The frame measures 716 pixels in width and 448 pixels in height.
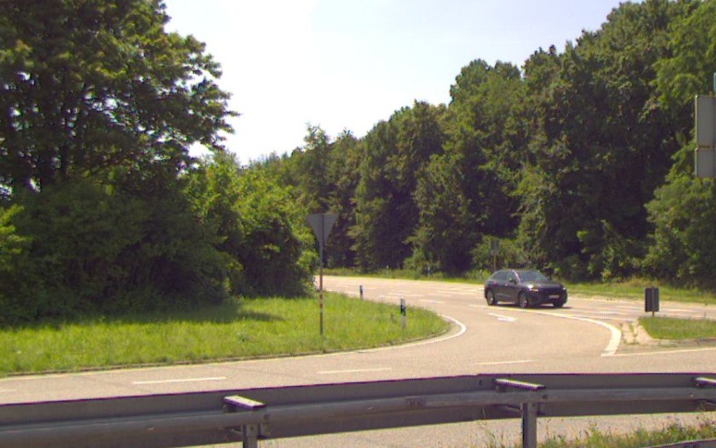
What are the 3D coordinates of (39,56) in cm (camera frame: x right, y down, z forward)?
(-846, -426, 2465)

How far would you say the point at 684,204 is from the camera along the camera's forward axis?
178 ft

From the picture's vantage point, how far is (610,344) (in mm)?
17799

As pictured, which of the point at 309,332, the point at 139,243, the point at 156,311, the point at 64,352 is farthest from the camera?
the point at 139,243

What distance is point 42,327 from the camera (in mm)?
18825

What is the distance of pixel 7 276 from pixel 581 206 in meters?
53.7

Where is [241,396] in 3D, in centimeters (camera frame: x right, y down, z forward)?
(-136, 197, 1076)

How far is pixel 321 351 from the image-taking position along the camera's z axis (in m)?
17.2

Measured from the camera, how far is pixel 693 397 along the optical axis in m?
7.36

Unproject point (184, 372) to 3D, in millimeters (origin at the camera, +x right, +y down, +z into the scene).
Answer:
(-2520, 2093, 13349)

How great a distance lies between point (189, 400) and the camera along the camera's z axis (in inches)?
415

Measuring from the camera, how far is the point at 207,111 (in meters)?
28.2

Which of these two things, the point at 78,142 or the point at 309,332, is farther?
the point at 78,142

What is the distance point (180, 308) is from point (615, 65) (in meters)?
49.3

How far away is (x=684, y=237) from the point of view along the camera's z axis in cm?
5585

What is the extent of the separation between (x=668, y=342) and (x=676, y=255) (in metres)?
39.8

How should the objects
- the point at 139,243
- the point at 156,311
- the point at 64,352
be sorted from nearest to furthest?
the point at 64,352
the point at 156,311
the point at 139,243

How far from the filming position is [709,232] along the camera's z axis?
175ft

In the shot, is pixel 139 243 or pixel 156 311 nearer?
pixel 156 311

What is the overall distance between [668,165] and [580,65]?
1256 centimetres

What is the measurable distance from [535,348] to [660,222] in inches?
1721

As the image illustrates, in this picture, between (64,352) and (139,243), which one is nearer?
(64,352)

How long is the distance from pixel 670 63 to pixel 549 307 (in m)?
25.5
